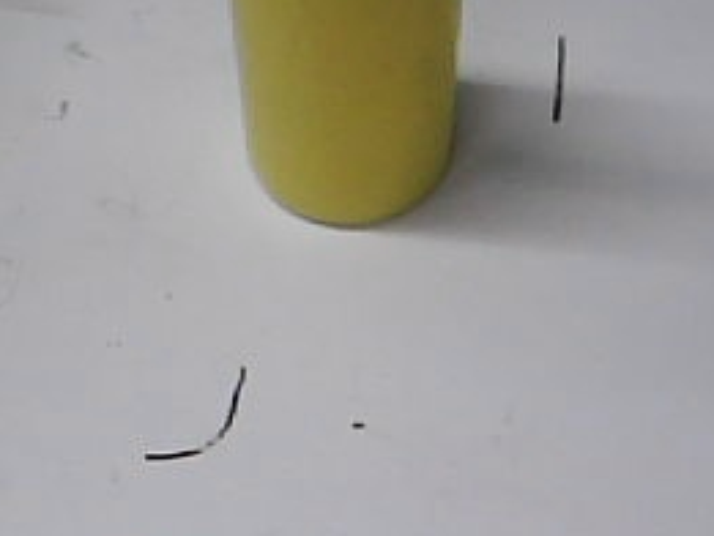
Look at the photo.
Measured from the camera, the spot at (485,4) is 0.461 m away.
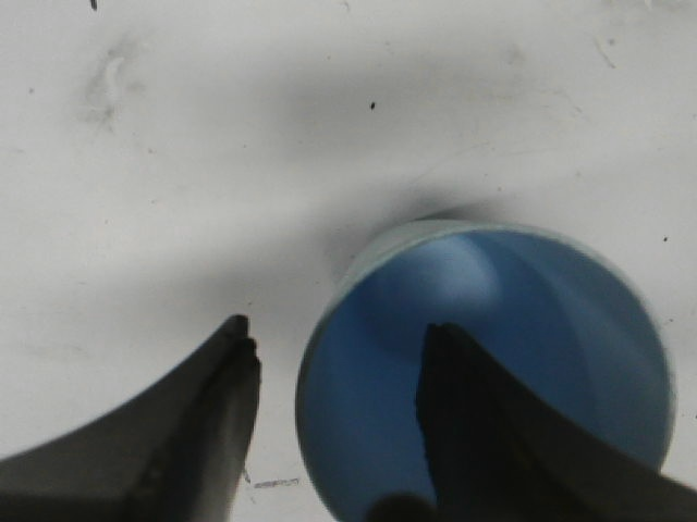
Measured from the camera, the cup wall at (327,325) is 0.168 m away.
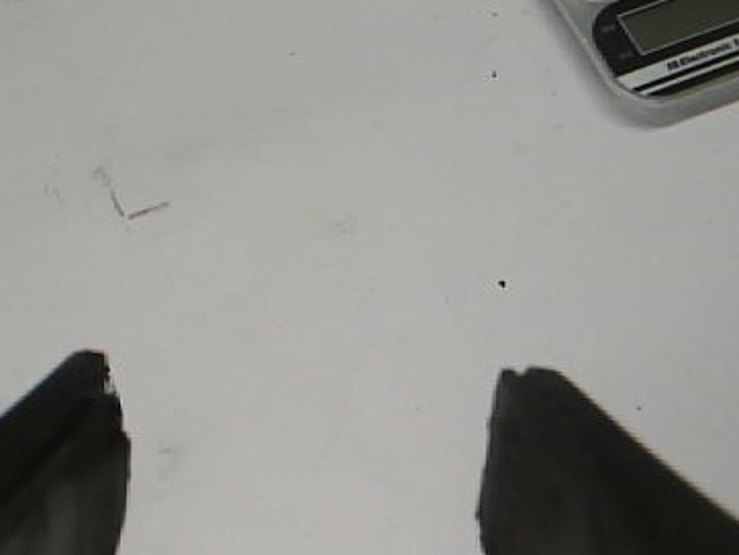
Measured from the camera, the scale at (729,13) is 0.409 m away.
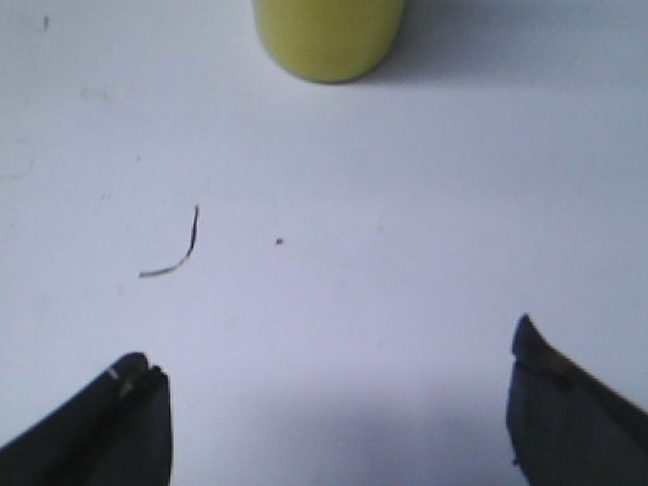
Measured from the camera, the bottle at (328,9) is 0.211 m away.
